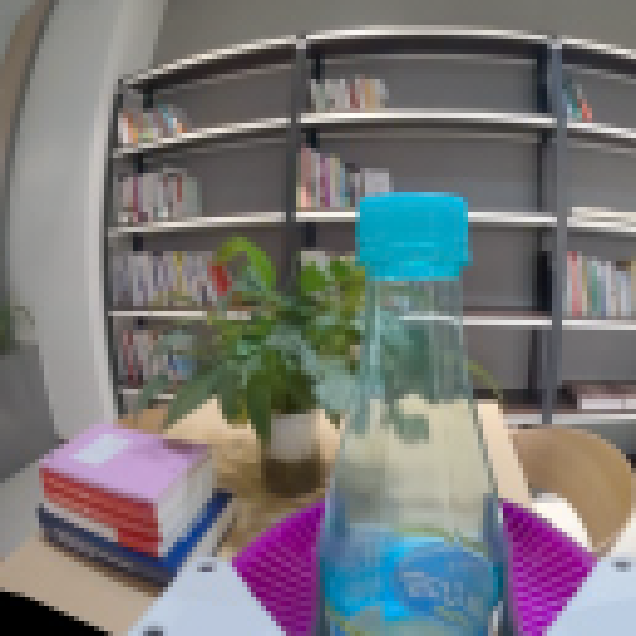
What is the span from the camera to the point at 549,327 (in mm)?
1505

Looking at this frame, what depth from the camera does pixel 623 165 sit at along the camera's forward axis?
61.14 inches

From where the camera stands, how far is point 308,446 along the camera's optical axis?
1.961 feet

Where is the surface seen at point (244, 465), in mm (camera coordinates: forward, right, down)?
(687, -131, 243)

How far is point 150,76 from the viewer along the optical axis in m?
1.854

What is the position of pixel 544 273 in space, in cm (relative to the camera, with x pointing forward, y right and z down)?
(171.6, 99.3, -20.6)

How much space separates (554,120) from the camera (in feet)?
4.501

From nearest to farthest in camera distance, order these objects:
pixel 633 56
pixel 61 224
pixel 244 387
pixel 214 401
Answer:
1. pixel 244 387
2. pixel 214 401
3. pixel 633 56
4. pixel 61 224

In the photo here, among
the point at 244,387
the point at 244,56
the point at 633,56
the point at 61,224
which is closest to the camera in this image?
the point at 244,387

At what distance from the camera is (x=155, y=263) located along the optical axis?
2083 mm

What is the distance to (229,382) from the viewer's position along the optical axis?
470 millimetres

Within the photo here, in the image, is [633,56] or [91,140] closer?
[633,56]

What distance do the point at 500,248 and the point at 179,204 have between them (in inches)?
60.73

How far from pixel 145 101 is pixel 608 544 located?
9.028ft

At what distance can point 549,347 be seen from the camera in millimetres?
1509

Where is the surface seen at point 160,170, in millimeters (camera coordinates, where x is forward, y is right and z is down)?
(1982, -824, -731)

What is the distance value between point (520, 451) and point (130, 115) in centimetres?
235.0

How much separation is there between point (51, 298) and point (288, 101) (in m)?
1.658

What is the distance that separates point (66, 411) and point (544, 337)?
8.704 ft

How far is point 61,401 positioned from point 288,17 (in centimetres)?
249.8

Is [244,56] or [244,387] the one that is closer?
[244,387]

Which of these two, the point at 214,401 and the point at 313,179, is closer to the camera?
the point at 214,401

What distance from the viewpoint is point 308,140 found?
1.887 meters
